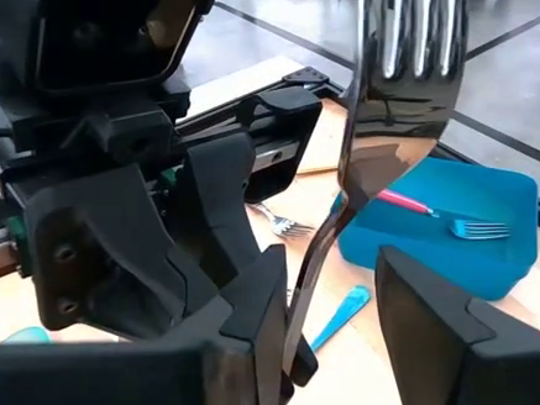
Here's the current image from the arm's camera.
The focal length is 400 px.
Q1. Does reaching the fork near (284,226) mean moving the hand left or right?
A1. That's left.

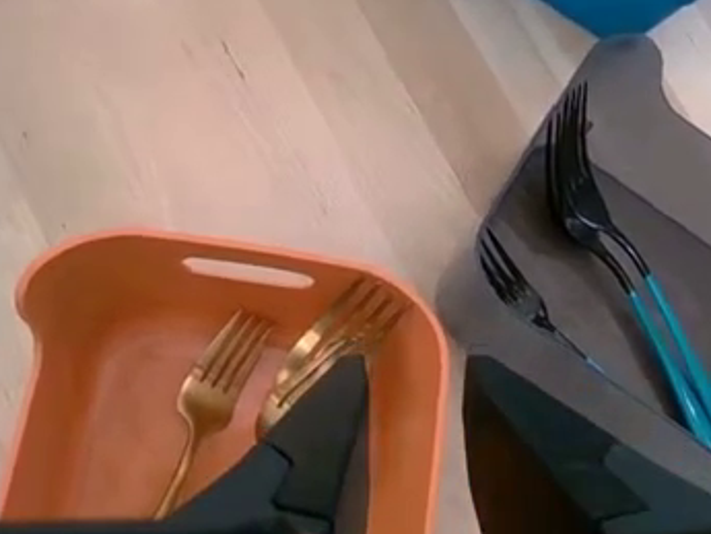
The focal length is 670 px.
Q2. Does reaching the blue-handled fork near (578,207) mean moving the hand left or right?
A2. That's right.

